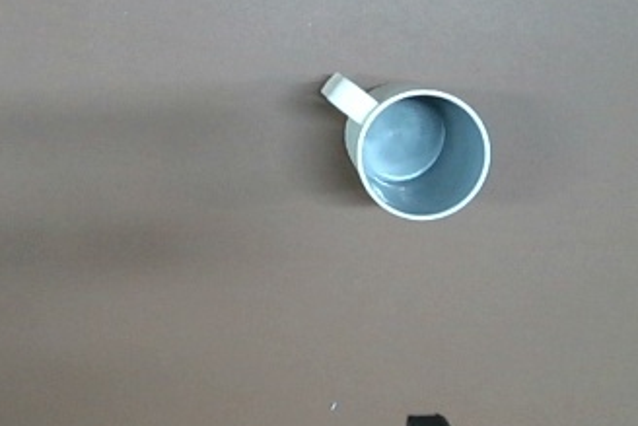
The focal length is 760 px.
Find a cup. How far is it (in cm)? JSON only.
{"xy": [417, 142], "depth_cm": 54.7}
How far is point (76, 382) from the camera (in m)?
0.601
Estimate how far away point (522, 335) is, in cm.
58.0
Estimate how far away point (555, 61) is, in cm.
54.1
